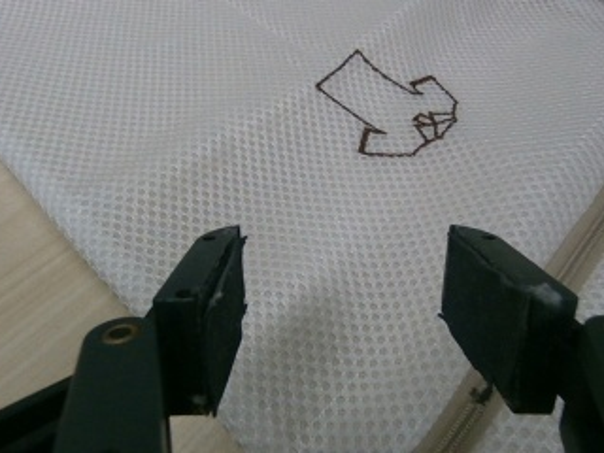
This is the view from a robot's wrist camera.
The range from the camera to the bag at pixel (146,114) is 19.1 centimetres.
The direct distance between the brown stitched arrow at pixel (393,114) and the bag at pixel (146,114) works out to 11.6 centimetres.
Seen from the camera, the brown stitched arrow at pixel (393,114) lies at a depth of 19.4 centimetres.
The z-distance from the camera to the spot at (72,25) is 22.5 centimetres.
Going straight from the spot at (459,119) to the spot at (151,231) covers 14.6 centimetres.
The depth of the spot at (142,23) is 22.6 centimetres.
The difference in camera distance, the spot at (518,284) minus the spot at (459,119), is -12.1 centimetres.
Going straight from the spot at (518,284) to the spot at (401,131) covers 13.0 centimetres.
